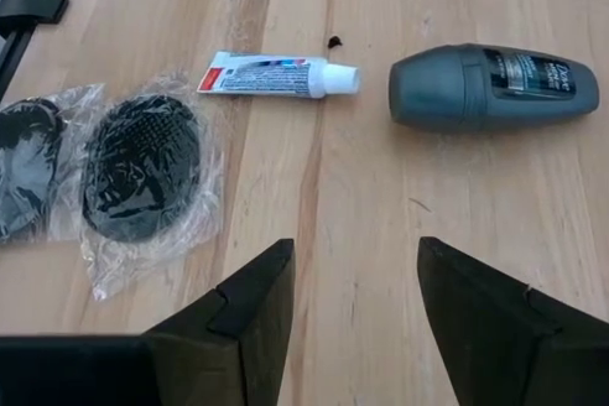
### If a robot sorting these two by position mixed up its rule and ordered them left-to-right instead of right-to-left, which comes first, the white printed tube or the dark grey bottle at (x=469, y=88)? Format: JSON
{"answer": "the white printed tube"}

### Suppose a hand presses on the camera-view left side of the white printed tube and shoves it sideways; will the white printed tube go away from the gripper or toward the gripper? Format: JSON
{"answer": "toward the gripper"}

